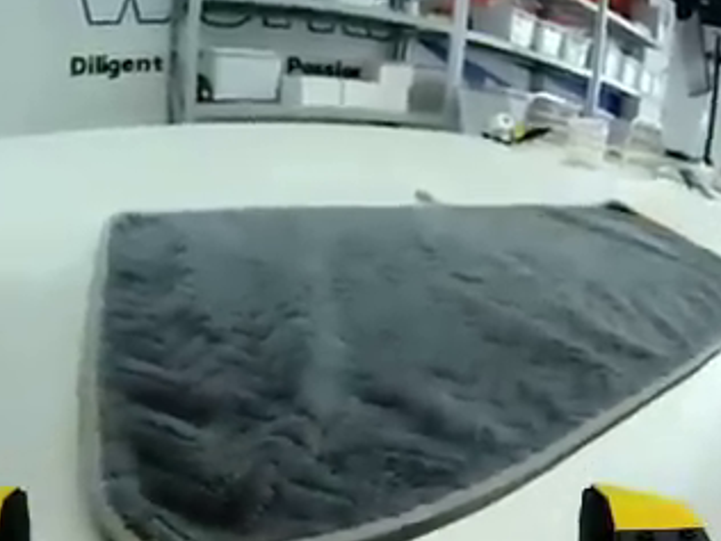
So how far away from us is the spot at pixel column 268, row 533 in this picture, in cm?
13.3cm

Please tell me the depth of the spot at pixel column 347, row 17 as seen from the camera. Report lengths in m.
2.774m

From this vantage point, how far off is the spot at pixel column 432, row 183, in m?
0.664m

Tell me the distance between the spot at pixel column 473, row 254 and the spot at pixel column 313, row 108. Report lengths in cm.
218.3cm

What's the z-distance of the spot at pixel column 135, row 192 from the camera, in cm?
48.0cm

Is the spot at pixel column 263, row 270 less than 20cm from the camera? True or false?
false

